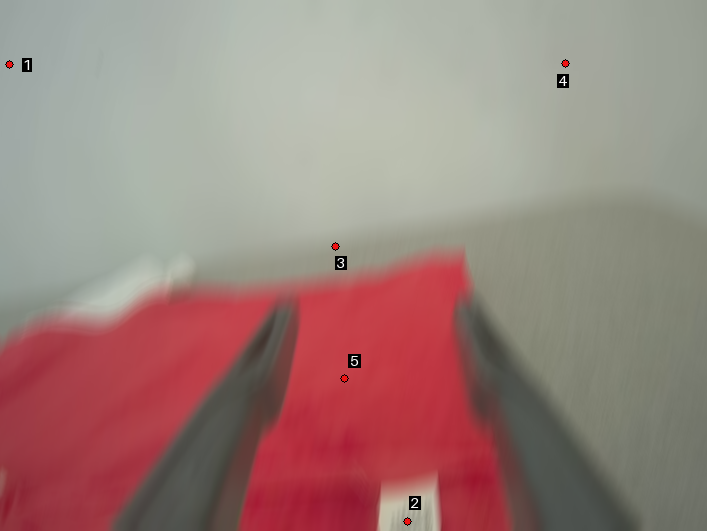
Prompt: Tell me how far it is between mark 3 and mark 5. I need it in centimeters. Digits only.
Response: 24.1

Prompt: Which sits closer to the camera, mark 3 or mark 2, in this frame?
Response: mark 2

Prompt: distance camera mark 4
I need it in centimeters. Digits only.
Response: 53.5

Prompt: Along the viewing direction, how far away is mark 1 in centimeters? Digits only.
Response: 57.5

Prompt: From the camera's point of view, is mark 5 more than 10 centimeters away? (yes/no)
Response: Yes

